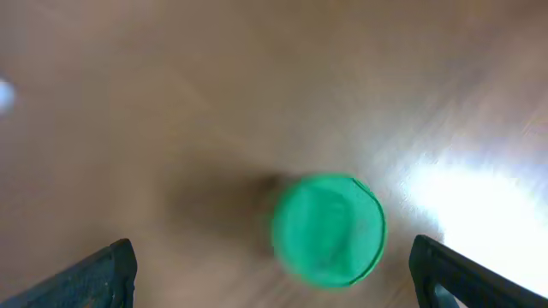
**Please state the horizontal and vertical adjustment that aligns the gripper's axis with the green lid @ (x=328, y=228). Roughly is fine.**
Move the gripper 3 centimeters right and 4 centimeters down.

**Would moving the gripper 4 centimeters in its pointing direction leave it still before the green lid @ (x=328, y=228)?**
yep

